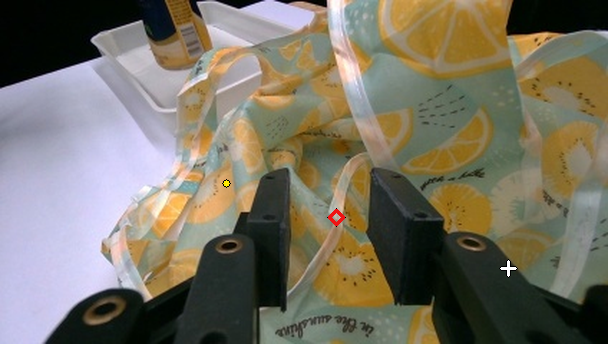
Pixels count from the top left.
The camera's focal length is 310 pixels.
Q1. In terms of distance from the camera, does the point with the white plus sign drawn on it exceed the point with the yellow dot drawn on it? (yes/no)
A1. No.

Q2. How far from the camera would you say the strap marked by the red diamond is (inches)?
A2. Roughly 6.4 inches.

